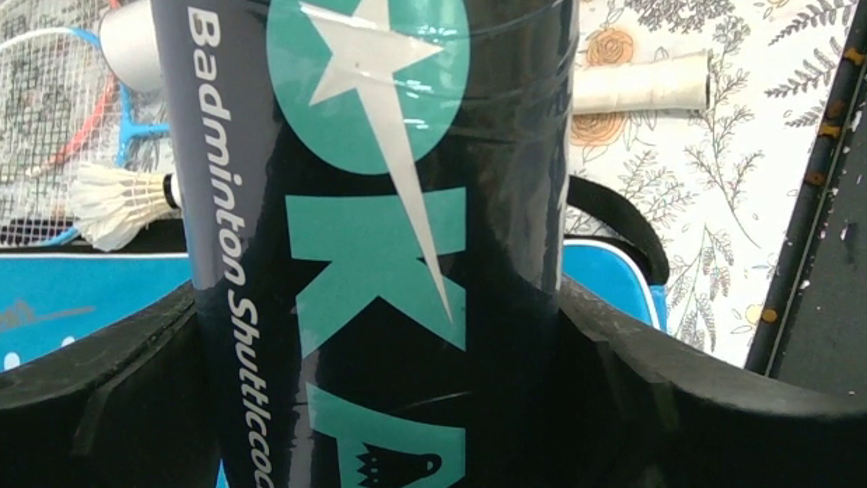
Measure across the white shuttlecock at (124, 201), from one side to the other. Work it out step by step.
True size ≈ 5.7 cm
Edges: (118, 249), (129, 171)
Size in the image = √((129 − 118)² + (249 − 171)²) = 79 px
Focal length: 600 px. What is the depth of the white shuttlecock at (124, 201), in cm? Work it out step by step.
Distance from the camera = focal length × true size / size in the image = 600 × 5.7 / 79 = 43.3 cm
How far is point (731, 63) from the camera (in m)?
0.332
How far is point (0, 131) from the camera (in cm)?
55.1
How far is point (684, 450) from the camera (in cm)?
6.4
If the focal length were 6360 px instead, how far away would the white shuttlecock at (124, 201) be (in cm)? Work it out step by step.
Distance from the camera = focal length × true size / size in the image = 6360 × 5.7 / 79 = 458.9 cm
